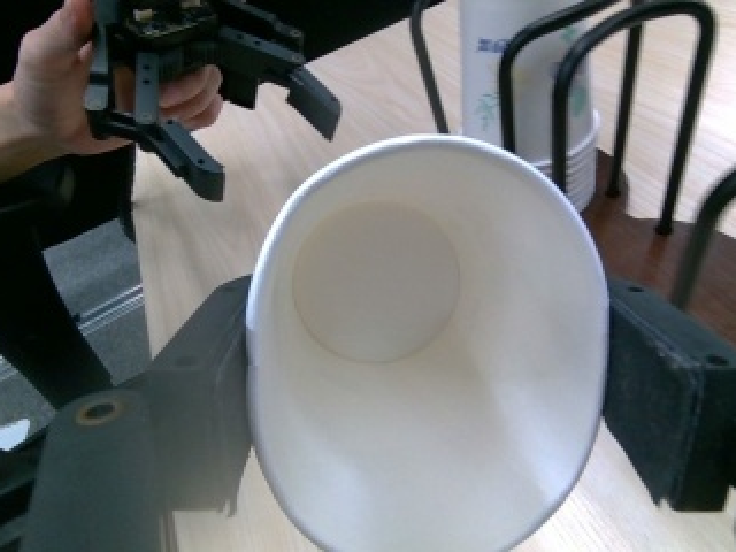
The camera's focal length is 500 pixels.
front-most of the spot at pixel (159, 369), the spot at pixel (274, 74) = the spot at pixel (159, 369)
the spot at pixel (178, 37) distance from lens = 26.3 centimetres
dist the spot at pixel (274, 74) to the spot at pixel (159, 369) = 25.7 centimetres
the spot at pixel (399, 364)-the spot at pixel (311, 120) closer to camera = the spot at pixel (399, 364)
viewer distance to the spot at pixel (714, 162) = 28.9 centimetres
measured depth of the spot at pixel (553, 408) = 9.4 centimetres
